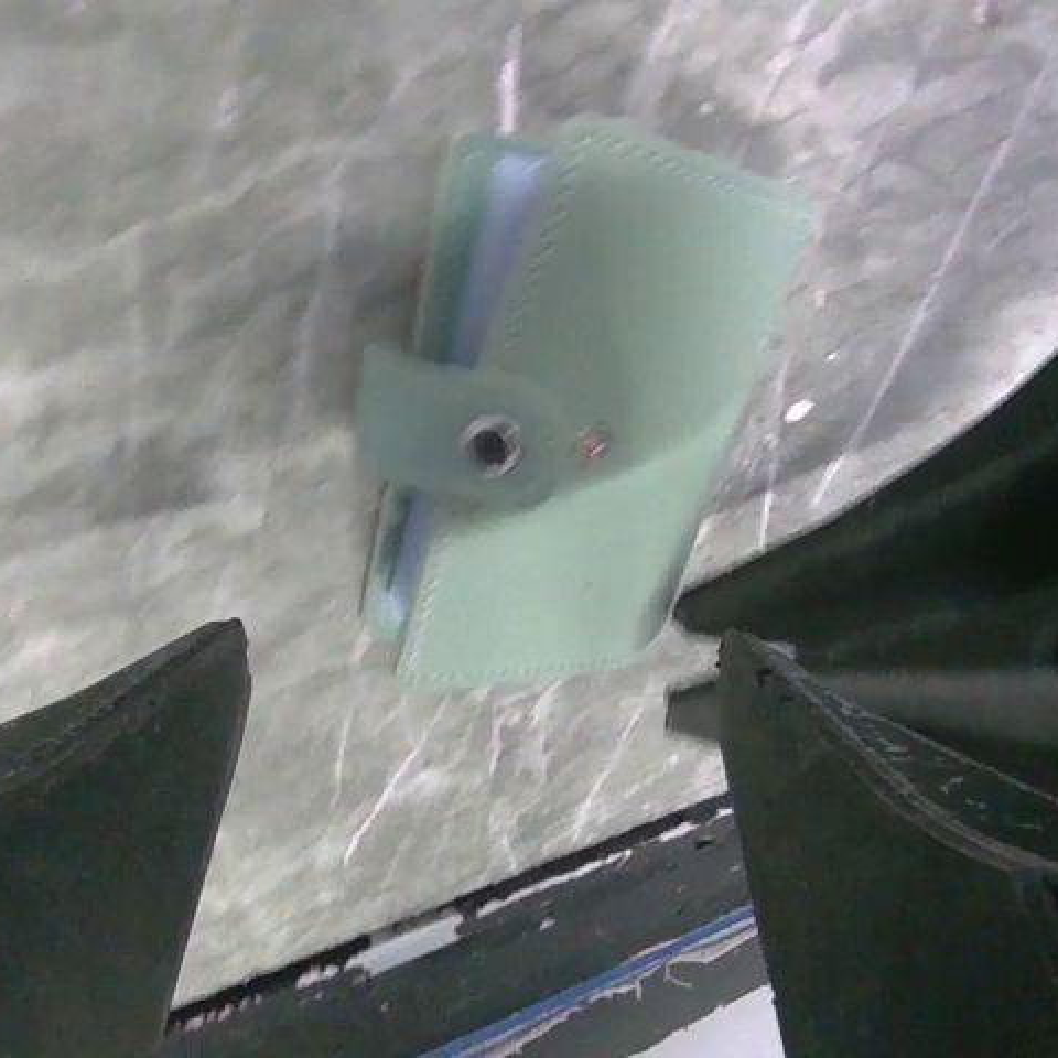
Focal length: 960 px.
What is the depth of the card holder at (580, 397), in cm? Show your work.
Real size ≈ 10.6 cm
Edge pixels: (438, 691), (647, 134)
Apparent size = sqrt((647 - 438)^2 + (691 - 134)^2) = 595 px
Depth = focal length * real size / apparent size = 960 * 10.6 / 595 = 17.1 cm
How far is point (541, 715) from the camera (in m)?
0.249
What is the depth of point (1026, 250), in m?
0.251
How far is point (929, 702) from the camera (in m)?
0.165
